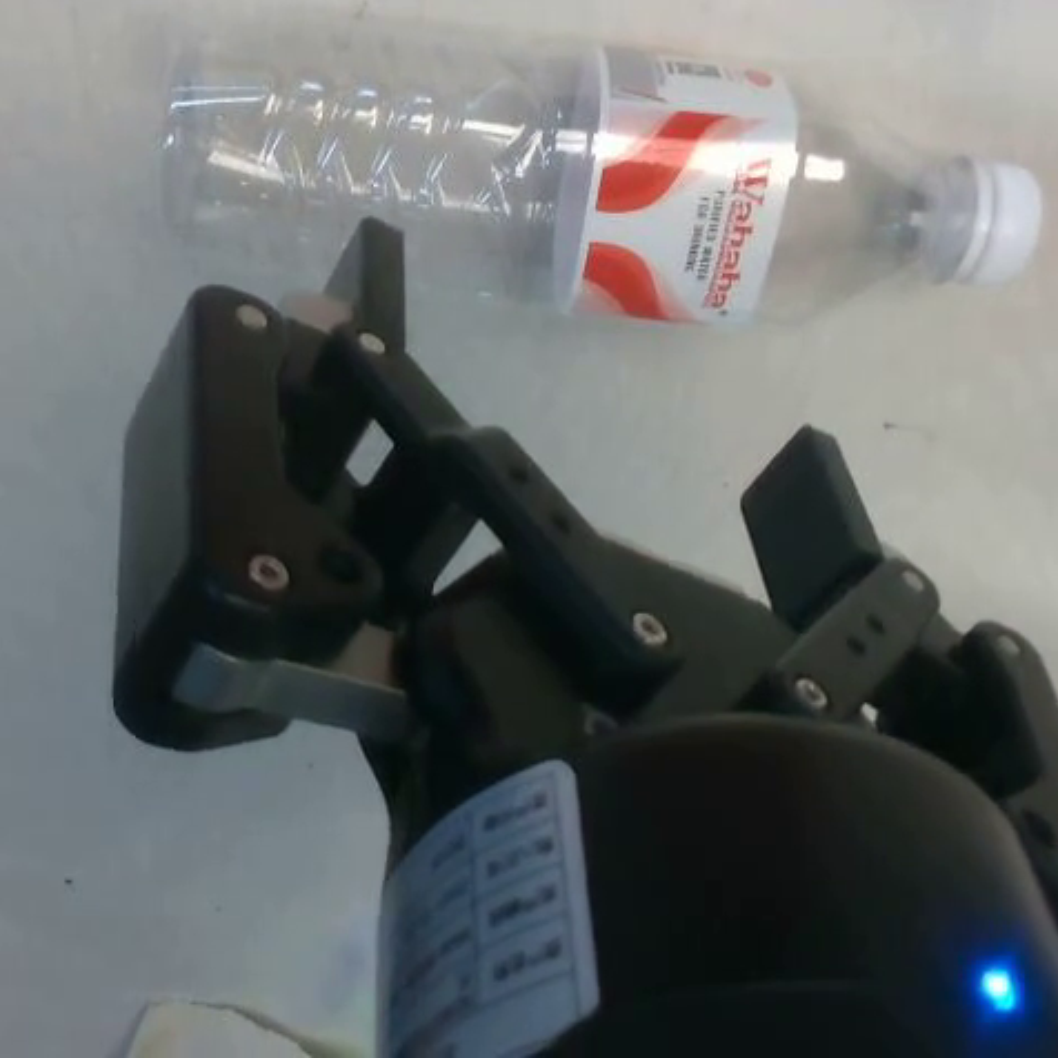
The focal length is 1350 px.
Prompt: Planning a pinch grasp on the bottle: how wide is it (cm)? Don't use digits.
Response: seven centimetres

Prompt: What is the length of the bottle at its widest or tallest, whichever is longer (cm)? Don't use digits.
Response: twenty-two centimetres

